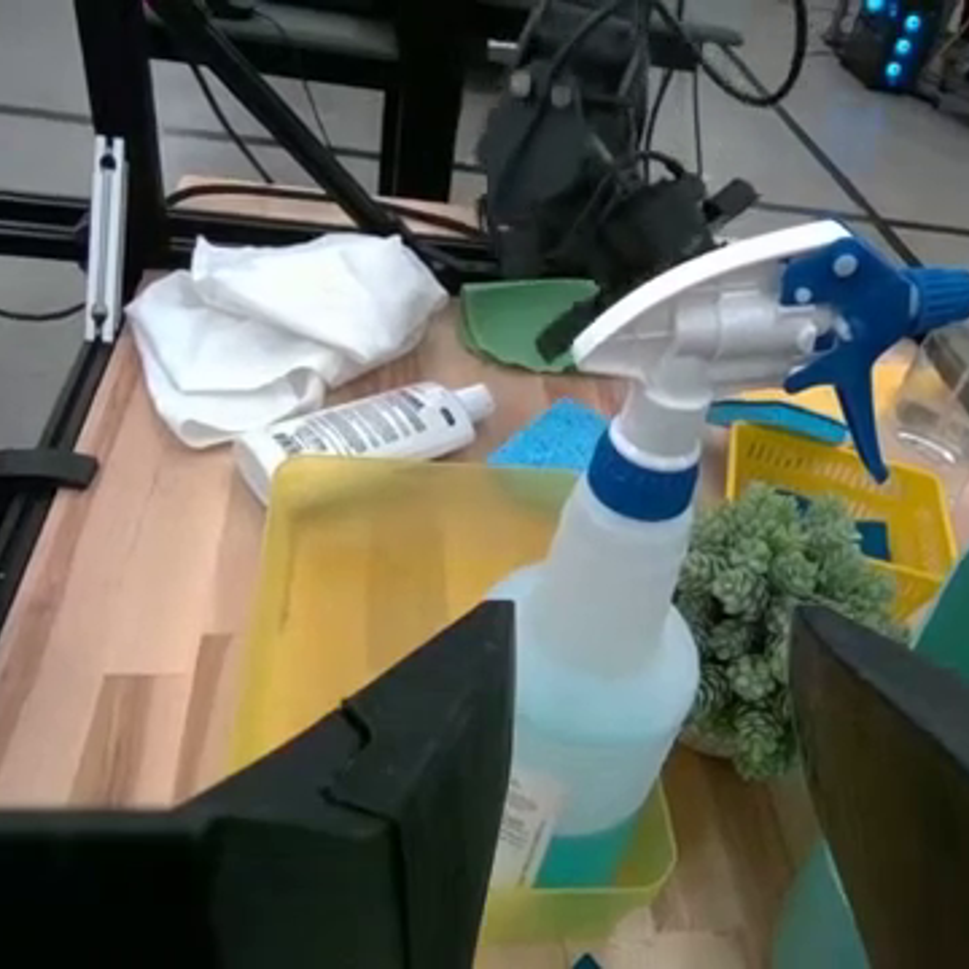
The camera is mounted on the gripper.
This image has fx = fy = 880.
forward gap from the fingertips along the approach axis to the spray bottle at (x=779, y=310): 137 mm.
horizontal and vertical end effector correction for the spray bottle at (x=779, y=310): Right by 42 mm; up by 19 mm.
